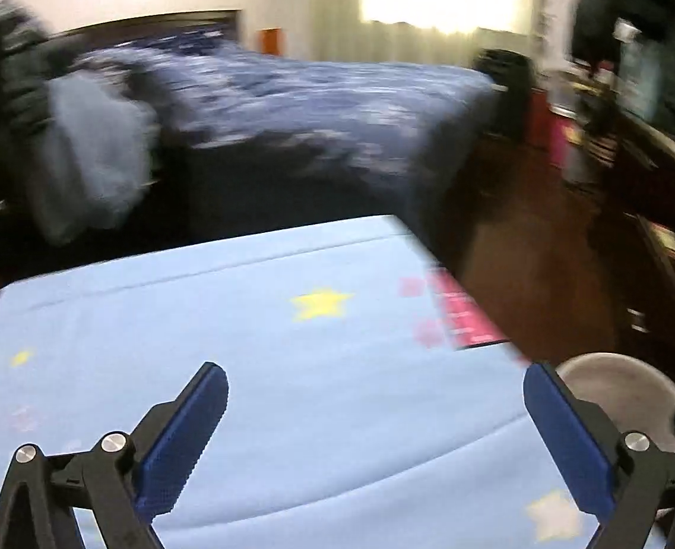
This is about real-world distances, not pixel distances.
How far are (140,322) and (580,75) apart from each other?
251.5 centimetres

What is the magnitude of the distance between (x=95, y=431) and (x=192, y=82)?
84.4cm

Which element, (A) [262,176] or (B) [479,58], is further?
(B) [479,58]

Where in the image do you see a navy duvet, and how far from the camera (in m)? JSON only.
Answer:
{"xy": [319, 113], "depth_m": 0.719}

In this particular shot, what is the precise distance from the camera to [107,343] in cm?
29.1

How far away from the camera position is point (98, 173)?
1.946 feet

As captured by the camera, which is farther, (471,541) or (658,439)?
(658,439)

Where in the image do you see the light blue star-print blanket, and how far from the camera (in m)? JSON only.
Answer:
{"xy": [273, 327], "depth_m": 0.311}

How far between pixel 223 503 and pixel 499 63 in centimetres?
296.3

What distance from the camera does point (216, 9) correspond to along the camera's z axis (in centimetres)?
226.8

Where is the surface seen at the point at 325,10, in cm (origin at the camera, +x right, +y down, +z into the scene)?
(-18.4, -250.2, 282.3)

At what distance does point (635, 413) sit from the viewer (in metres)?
0.34

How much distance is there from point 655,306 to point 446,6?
291.4 centimetres

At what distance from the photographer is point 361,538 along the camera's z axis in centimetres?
16.6

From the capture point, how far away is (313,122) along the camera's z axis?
2.255 feet

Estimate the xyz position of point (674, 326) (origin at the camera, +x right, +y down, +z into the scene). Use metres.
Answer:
(0.690, 0.119, 0.508)

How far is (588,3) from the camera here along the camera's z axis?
94.9 centimetres

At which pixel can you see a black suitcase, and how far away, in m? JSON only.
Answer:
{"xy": [509, 89], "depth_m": 2.281}

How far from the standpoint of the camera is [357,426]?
23.0 cm

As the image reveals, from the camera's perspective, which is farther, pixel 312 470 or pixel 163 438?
pixel 312 470
